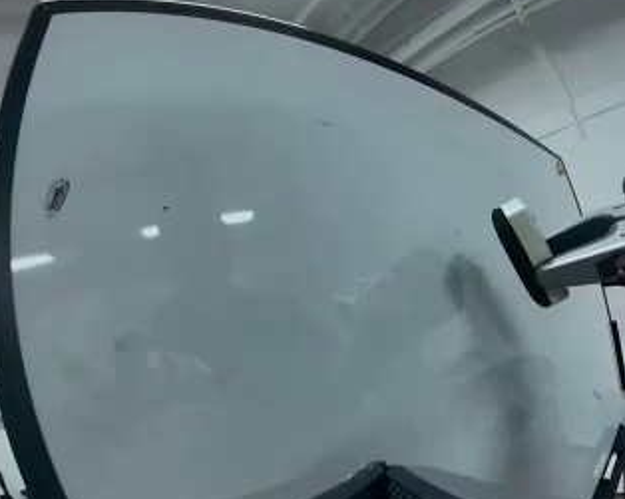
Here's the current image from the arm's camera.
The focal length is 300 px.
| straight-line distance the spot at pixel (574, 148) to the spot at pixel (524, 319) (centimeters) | 170.6 |
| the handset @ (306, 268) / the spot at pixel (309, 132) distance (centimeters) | no handset in this image |
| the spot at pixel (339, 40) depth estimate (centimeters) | 35.2 |
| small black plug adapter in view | N |
